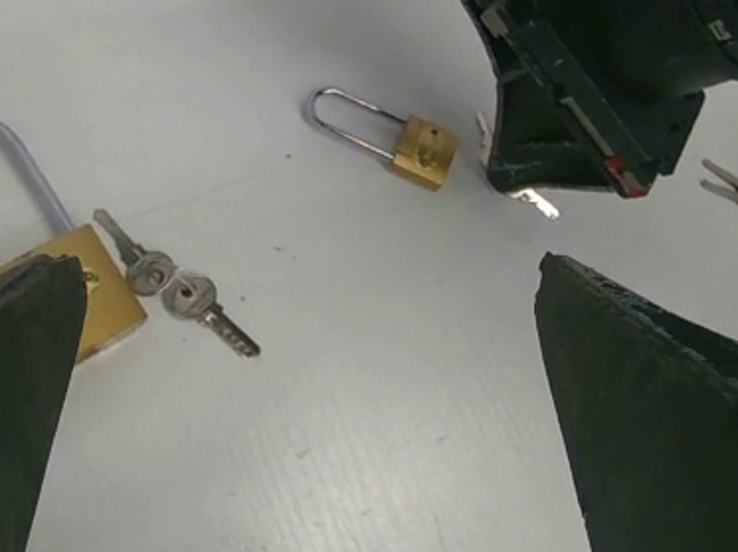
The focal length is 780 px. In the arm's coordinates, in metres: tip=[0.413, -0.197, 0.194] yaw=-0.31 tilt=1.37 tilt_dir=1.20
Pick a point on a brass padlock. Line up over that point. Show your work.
Brass padlock: at (420, 159)
Spot straight below the gripper: (195, 428)
Offset right in the image ≈ 0.094 m
Offset up in the image ≈ 0.124 m
Image right, in the arm's axes = (cos(yaw), sin(yaw)) = (cos(-0.31), sin(-0.31)) = (0.952, -0.305)
Image up, in the arm's axes = (-sin(yaw), cos(yaw)) = (0.305, 0.952)
Move = offset right × image right + offset up × image up = 0.094 × (0.952, -0.305) + 0.124 × (0.305, 0.952) = (0.127, 0.089) m
Goal = tip + move = (0.413, -0.197) + (0.127, 0.089) = (0.540, -0.108) m
Distance to move = √(0.127² + 0.089²) = 0.155 m
Lined up before moving (within 0.02 m)? 0.155 ≥ 0.02, so no
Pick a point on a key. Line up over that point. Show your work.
Key: at (192, 293)
Spot straight below the gripper: (195, 428)
Offset right in the image ≈ -0.005 m
Offset up in the image ≈ 0.053 m
Image right, in the arm's axes = (cos(yaw), sin(yaw)) = (cos(-0.31), sin(-0.31)) = (0.952, -0.305)
Image up, in the arm's axes = (-sin(yaw), cos(yaw)) = (0.305, 0.952)
Move = offset right × image right + offset up × image up = -0.005 × (0.952, -0.305) + 0.053 × (0.305, 0.952) = (0.011, 0.052) m
Goal = tip + move = (0.413, -0.197) + (0.011, 0.052) = (0.424, -0.145) m
Distance to move = √(0.011² + 0.052²) = 0.053 m
Lined up before moving (within 0.02 m)? 0.053 ≥ 0.02, so no
